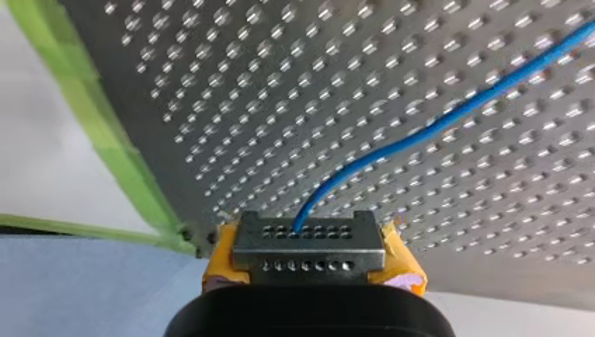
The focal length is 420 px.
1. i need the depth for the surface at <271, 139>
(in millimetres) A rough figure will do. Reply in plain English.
The surface at <271, 139> lies at roughly 293 mm from the camera.
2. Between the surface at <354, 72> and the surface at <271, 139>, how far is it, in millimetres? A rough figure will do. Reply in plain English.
Measured point to point, the surface at <271, 139> and the surface at <354, 72> are 82 mm apart.
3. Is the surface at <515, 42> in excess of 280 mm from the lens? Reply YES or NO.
NO
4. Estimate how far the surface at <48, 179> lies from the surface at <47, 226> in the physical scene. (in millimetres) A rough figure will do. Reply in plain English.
The straight-line distance between the surface at <47, 226> and the surface at <48, 179> is 120 mm.
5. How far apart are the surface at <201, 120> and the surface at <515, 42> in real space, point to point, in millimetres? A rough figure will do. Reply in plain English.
The surface at <515, 42> lies at a distance from the surface at <201, 120> of about 199 mm.
